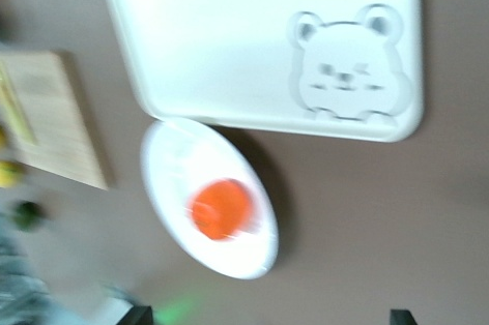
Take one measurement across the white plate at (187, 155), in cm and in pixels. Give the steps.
True size ≈ 22.5 cm
Edge pixels: (158, 121), (261, 276)
Size in the image = √((261 - 158)² + (276 - 121)²) = 186 px
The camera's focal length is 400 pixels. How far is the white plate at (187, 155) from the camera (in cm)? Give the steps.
Depth = focal length · true size / size in the image = 400 · 22.5 / 186 = 48.4 cm
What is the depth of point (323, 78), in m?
0.362
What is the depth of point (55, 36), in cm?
60.4
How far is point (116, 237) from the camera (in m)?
0.781
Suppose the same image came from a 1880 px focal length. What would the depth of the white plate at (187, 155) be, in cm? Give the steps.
Depth = focal length · true size / size in the image = 1880 · 22.5 / 186 = 227.4 cm
